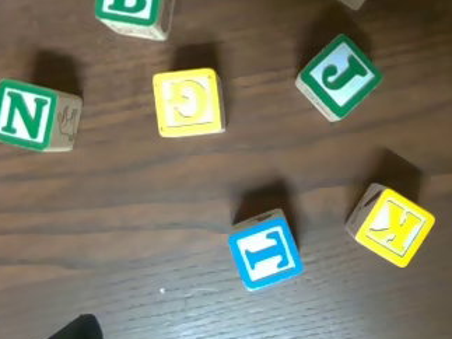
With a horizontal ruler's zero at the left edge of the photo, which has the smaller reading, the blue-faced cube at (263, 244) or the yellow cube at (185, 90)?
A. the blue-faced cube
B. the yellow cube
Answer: B
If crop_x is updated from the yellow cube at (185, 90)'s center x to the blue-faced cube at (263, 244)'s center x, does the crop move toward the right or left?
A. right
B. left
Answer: A
